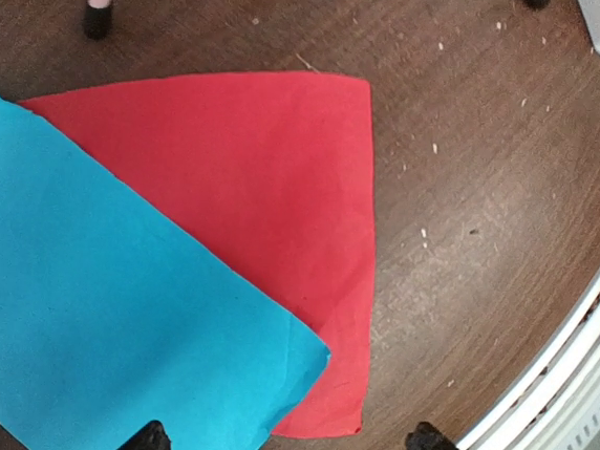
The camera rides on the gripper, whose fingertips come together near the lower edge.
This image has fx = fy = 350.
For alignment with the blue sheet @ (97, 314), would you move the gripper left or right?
left
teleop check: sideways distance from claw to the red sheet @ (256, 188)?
left: 18 mm
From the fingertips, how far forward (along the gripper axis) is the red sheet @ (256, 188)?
121 mm
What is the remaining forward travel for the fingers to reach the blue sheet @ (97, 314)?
92 mm
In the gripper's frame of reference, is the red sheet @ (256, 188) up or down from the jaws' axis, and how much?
up: 46 mm
